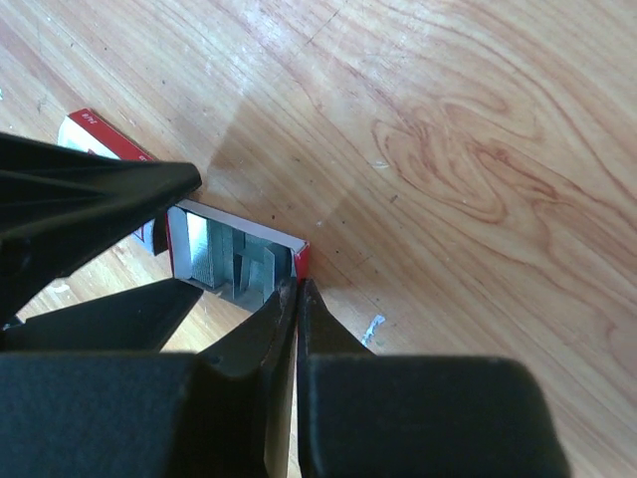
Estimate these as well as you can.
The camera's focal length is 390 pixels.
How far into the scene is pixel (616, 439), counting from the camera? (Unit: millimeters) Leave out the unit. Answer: 115
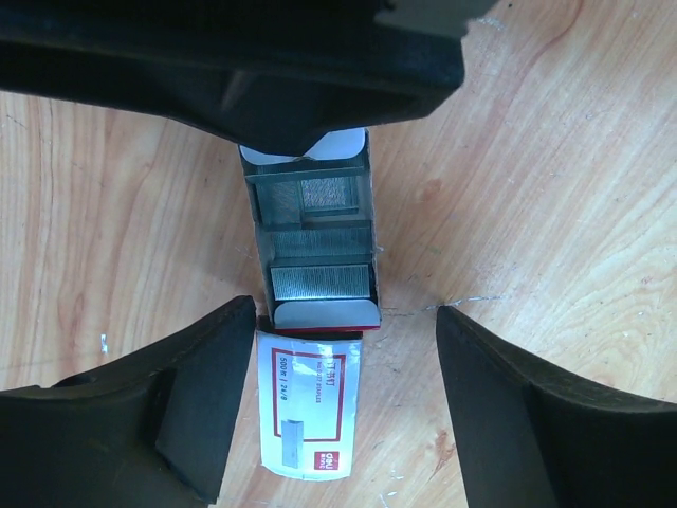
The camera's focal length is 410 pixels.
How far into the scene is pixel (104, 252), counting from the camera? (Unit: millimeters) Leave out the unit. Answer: 153
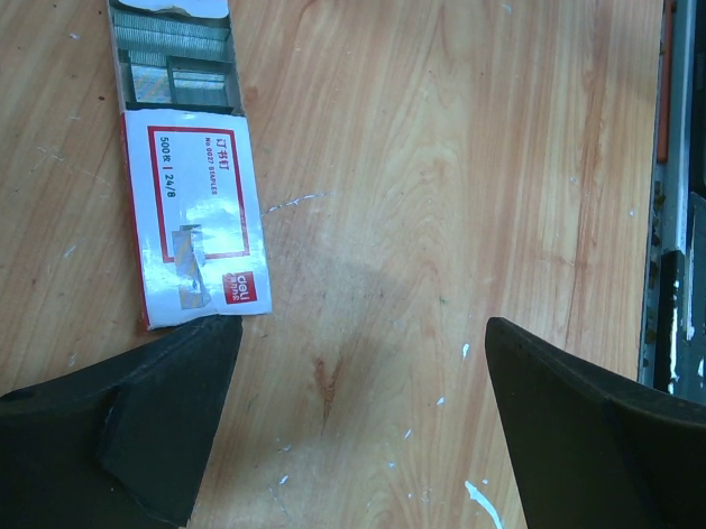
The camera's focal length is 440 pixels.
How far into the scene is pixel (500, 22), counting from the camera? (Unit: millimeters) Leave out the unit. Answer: 237
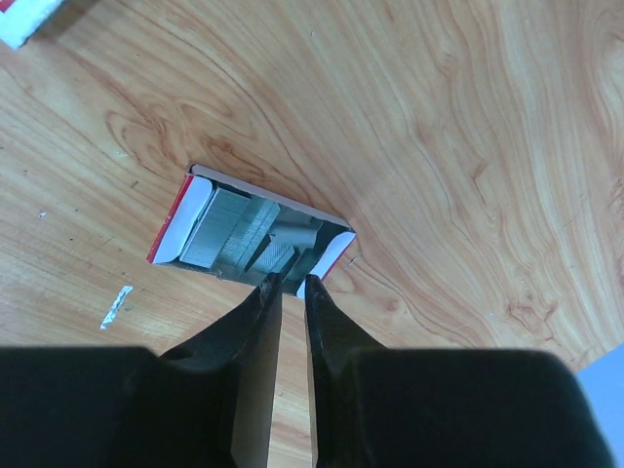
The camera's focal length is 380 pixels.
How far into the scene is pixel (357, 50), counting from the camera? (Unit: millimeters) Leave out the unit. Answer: 123
